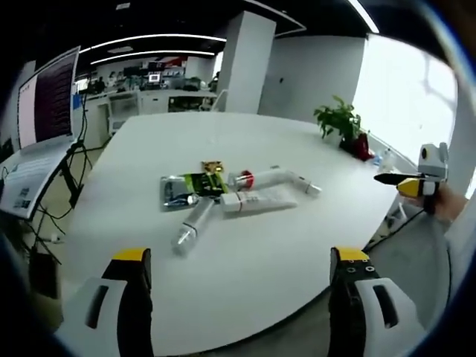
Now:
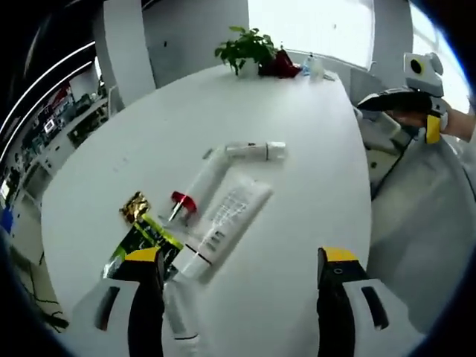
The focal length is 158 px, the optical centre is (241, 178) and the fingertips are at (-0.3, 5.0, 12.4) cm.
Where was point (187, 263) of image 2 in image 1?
[230, 198]
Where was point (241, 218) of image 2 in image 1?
[272, 203]
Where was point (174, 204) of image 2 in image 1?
[241, 174]
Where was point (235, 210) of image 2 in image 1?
[271, 197]
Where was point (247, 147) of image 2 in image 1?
[297, 178]
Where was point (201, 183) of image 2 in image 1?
[262, 177]
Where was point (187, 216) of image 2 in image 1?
[242, 186]
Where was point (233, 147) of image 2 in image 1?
[290, 173]
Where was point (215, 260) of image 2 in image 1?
[244, 210]
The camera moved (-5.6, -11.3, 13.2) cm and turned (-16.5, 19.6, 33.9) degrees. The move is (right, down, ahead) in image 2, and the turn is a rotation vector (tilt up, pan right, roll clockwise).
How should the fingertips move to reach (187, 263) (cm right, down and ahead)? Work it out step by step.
In image 1: (230, 198)
Lens distortion: too large to triangulate
Estimated depth ≈ 16.6 cm
Right of the camera ≈ -6.7 cm
Down from the camera ≈ 10.5 cm
From the fingertips = (right, down, depth) − fingertips = (-6.7, 10.5, 16.6) − (-0.3, 5.0, 12.4) = (-6.4, 5.5, 4.2) cm
Would the fingertips close on that exact spot? no
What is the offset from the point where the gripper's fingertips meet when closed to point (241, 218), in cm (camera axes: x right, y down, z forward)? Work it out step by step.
In image 1: (272, 203)
Lens distortion: small
With the camera's turn undone = (272, 203) rotated by (16.5, -19.6, -33.9) degrees = (215, 154)
Parallax in y = 154 − 218 = -64 px
Pixels from centre = 154 − 178 = -24 px
Depth = (focal length × move down − pixels from centre × move ahead) ÷ parallax = (158 × (-11.3) − (-24) × 13.2) ÷ (-64) = (-1785.4 − (-316.8)) ÷ (-64) = -1468.6 ÷ (-64) = 22.9 cm
Right of the camera = (x − centre x) × depth ÷ focal length = (241 − 241) × 22.9 ÷ 158 = 0.0 cm
Down from the camera = (y − centre y) × depth ÷ focal length = (218 − 178) × 22.9 ÷ 158 = 5.8 cm
From the fingertips = (right, down, depth) − fingertips = (0.0, 5.8, 22.9) − (-0.3, 5.0, 12.4) = (0.3, 0.8, 10.5) cm
Would the fingertips close on that exact spot? no
